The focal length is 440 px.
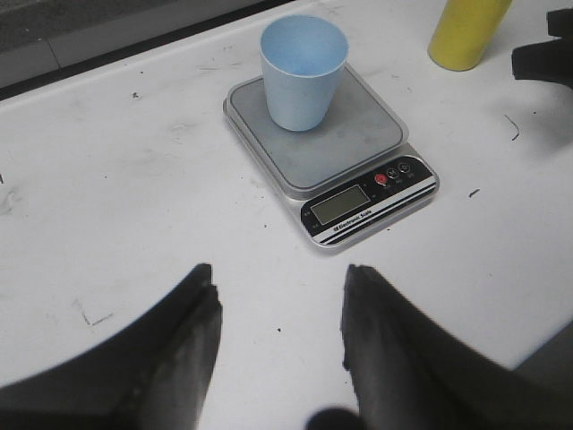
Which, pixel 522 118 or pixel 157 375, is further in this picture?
pixel 522 118

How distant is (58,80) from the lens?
1.612 ft

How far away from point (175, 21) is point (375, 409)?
20.52 inches

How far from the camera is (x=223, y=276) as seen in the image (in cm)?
38.3

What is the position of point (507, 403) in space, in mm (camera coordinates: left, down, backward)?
(-32, 30, -64)

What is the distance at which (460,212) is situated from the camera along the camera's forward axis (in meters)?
0.431

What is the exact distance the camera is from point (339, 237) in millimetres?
388

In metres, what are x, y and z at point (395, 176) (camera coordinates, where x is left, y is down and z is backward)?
(-0.104, -0.017, -0.423)

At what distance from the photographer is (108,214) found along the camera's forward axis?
40.8 centimetres

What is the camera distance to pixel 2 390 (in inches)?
2.56

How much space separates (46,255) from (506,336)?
398mm

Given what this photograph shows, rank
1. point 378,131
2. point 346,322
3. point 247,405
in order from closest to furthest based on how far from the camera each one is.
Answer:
point 346,322 → point 247,405 → point 378,131

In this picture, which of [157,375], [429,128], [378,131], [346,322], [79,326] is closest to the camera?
[157,375]

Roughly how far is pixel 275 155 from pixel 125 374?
346 mm

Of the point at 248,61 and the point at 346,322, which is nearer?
the point at 346,322

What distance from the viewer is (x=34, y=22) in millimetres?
427

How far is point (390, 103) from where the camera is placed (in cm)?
50.3

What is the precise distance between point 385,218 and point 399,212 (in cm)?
1.6

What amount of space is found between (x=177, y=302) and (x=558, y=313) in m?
0.394

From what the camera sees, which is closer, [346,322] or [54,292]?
[346,322]

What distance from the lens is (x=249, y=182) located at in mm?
435

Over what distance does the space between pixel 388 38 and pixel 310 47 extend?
203 mm

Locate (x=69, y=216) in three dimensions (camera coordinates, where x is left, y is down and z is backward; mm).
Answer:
(200, 19, -405)
